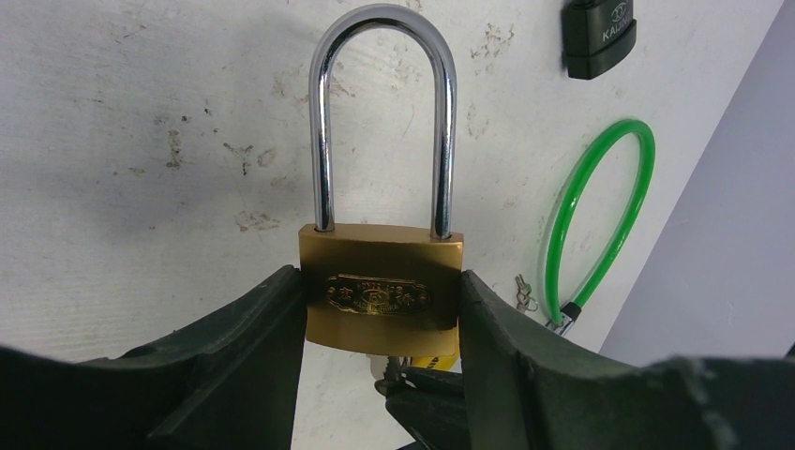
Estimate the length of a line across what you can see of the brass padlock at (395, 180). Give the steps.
True size ≈ 4.6 cm
Edges: (313, 180), (451, 180)
Apparent size = 451 - 313 = 138 px
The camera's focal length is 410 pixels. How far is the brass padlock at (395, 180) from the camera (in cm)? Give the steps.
Depth = focal length · true size / apparent size = 410 · 4.6 / 138 = 13.7 cm
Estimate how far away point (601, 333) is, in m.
0.65
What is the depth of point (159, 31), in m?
0.14
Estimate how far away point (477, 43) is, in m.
0.24
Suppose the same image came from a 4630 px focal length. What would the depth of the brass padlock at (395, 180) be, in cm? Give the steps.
Depth = focal length · true size / apparent size = 4630 · 4.6 / 138 = 154.3 cm
